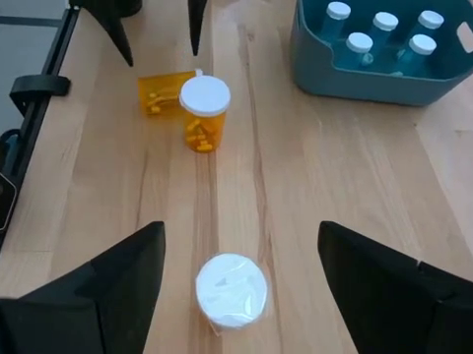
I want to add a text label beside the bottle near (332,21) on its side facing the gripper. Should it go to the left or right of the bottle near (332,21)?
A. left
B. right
A
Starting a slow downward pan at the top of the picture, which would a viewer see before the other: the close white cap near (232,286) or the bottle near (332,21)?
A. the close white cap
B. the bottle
B
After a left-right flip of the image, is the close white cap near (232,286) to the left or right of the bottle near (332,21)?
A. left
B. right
B
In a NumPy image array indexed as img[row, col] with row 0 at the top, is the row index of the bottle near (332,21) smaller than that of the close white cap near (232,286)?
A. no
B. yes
B
